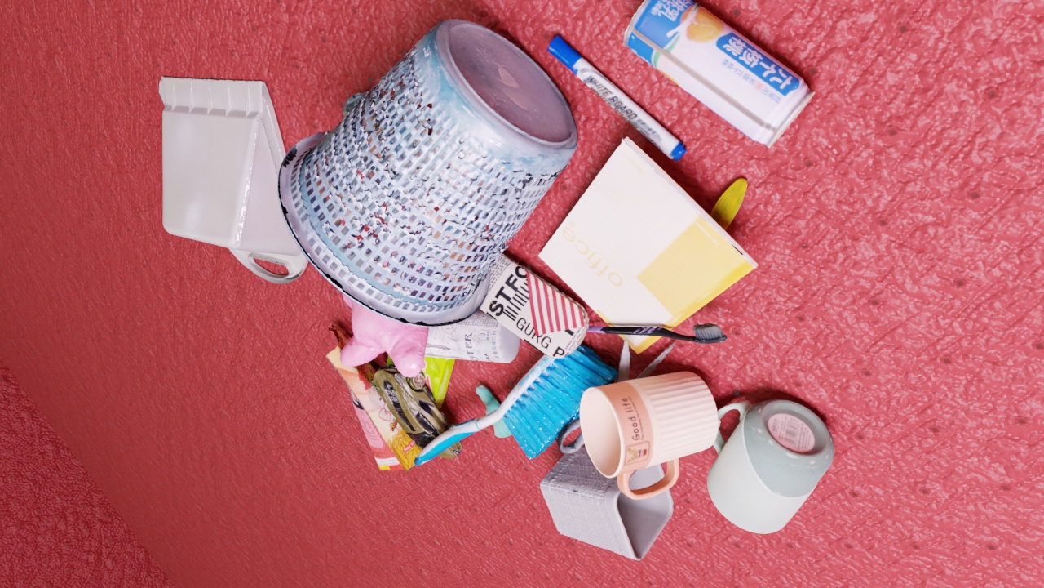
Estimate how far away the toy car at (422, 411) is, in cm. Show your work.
Edges: (388, 364), (449, 458)
Real size ≈ 14.5 cm
Size in the image = √((449 - 388)² + (458 - 364)²) = 112 px
Focal length ≈ 750 px
Depth = focal length · real size / size in the image = 750 · 14.5 / 112 = 97.1 cm
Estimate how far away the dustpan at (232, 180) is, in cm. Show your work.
Edges: (258, 80), (258, 276)
Real size ≈ 26.4 cm
Size in the image = 276 - 80 = 196 px
Depth = focal length · real size / size in the image = 750 · 26.4 / 196 = 101.0 cm
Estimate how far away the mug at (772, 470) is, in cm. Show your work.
Edges: (769, 400), (769, 533)
Real size ≈ 12.3 cm
Size in the image = 533 - 400 = 133 px
Depth = focal length · real size / size in the image = 750 · 12.3 / 133 = 69.4 cm
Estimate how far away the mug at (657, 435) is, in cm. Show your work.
Edges: (578, 421), (719, 421)
Real size ≈ 13.4 cm
Size in the image = 719 - 578 = 141 px
Depth = focal length · real size / size in the image = 750 · 13.4 / 141 = 71.3 cm
